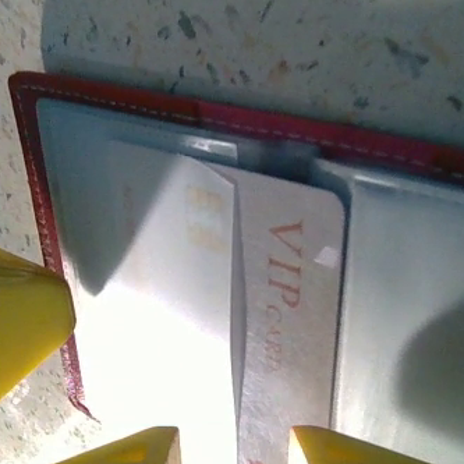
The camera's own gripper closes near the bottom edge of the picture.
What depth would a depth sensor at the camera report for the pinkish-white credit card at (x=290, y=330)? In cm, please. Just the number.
10
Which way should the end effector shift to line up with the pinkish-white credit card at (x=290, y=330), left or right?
right
